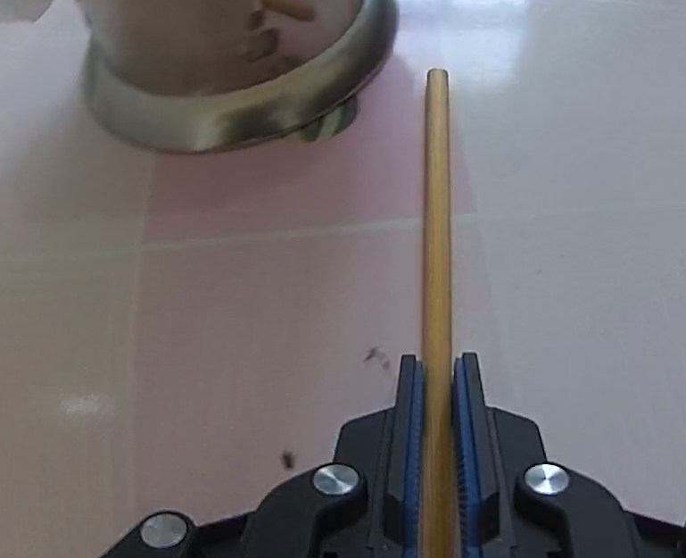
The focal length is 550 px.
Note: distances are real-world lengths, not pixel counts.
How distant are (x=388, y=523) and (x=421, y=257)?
8.3 cm

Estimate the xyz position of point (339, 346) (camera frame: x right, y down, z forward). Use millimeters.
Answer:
(-1, 17, 136)

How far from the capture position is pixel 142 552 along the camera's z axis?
0.067 m

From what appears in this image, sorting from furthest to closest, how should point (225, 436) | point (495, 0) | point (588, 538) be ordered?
point (495, 0) > point (225, 436) > point (588, 538)

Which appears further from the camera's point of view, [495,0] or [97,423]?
[495,0]

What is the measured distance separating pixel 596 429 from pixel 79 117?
7.44 inches

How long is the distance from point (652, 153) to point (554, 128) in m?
0.035

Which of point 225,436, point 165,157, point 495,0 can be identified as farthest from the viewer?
point 495,0

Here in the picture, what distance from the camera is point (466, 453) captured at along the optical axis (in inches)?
3.48

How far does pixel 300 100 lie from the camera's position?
0.160m

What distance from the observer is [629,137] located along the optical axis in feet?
0.518

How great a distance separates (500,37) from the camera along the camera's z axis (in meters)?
0.178

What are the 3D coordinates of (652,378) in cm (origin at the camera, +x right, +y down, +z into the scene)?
(8.0, 2.8, 12.6)

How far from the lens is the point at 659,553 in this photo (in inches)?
2.51

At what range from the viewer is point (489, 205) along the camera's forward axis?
15.0 cm

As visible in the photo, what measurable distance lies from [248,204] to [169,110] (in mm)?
40

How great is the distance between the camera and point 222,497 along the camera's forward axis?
4.83 inches

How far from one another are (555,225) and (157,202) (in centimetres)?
11.6

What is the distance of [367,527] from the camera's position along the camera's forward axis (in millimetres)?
75

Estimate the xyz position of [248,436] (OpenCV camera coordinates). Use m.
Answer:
(-0.024, 0.038, 0.128)

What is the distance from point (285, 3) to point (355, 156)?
0.162 feet

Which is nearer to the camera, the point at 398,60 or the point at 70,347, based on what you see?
the point at 70,347

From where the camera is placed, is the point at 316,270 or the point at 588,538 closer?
the point at 588,538
